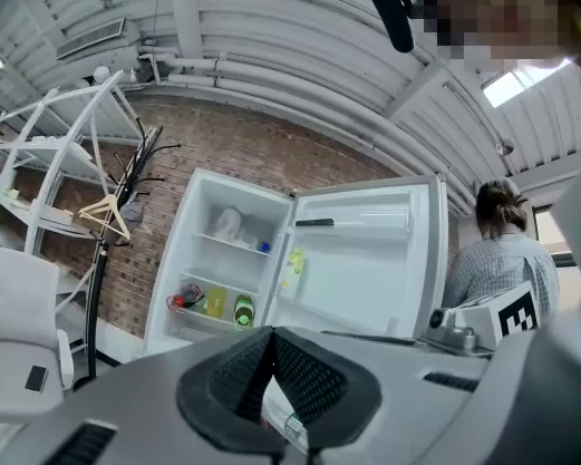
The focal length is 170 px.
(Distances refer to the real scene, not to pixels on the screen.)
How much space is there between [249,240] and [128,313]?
3.719 ft

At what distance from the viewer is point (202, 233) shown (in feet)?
2.875

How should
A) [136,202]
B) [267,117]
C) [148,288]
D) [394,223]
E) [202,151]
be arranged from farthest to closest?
[267,117], [202,151], [148,288], [136,202], [394,223]

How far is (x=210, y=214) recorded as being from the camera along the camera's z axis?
92.1cm

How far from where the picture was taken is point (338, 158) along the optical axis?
5.031 feet

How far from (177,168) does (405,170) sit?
2170 mm

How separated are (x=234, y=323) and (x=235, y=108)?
177.0 cm

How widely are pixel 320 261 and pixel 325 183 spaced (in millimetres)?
1103

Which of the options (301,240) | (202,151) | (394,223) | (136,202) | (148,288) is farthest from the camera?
(202,151)

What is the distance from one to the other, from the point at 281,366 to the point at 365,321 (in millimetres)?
340

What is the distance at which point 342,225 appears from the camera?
1.445ft

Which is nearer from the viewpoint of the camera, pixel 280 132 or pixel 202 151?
pixel 202 151

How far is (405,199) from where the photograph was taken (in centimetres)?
39.7

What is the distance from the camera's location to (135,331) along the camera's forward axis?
32.81 inches

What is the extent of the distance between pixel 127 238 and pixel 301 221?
2.536ft

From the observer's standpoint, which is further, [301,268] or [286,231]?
[286,231]

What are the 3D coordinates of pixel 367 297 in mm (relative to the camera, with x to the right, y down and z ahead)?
(186, 151, 370)

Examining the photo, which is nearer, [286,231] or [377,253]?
[377,253]

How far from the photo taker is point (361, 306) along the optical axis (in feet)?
1.211

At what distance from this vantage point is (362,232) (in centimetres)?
42.1

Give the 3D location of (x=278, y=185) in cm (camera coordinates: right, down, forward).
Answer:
(-9.5, -37.6, 133.0)

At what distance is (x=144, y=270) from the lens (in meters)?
0.948

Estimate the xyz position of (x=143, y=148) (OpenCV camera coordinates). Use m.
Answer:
(-0.788, -0.483, 0.685)
